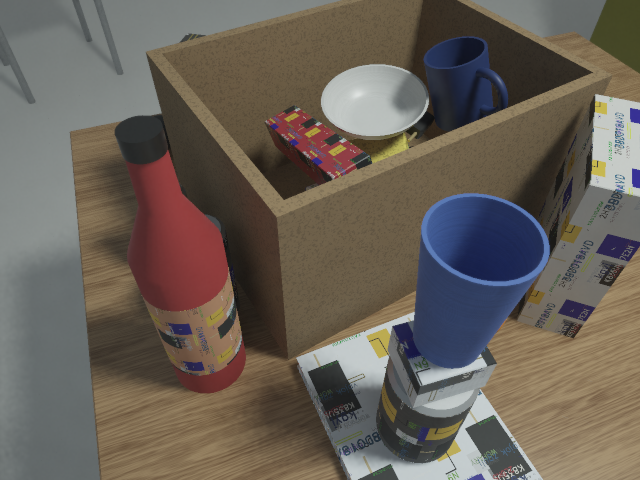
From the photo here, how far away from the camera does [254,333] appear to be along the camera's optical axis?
570mm

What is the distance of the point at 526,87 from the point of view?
2.006 feet

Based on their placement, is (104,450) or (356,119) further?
(356,119)

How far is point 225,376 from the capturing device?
0.510m

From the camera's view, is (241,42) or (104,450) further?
(241,42)

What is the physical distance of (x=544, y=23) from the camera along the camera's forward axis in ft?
8.528

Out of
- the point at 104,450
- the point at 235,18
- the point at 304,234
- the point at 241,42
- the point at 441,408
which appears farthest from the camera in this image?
the point at 235,18

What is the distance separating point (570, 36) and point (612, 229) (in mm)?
779

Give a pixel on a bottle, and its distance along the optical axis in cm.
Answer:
(180, 265), 38.0 cm

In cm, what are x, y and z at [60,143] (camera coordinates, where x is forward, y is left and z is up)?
(190.3, 97.7, 36.3)

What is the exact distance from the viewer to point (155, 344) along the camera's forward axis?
0.560 meters

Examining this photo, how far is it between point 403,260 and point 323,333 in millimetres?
118

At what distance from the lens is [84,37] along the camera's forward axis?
246.5 cm

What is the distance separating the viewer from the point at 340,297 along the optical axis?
52.1 centimetres

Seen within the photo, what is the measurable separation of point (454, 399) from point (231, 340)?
212mm

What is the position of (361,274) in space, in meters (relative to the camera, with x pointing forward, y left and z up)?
(0.514, -0.042, -0.035)

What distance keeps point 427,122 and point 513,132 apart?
134 mm

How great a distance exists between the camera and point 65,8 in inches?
105.52
